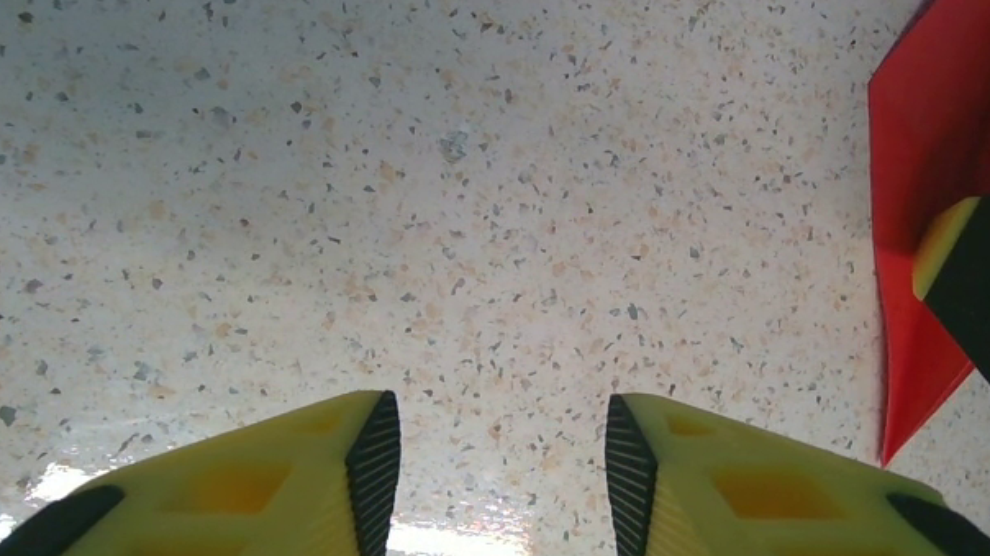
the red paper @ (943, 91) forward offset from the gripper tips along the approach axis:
0.15 metres
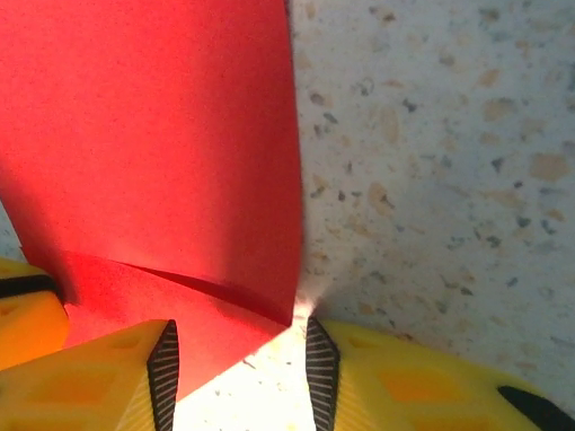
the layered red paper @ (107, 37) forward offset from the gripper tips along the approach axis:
0.03 metres
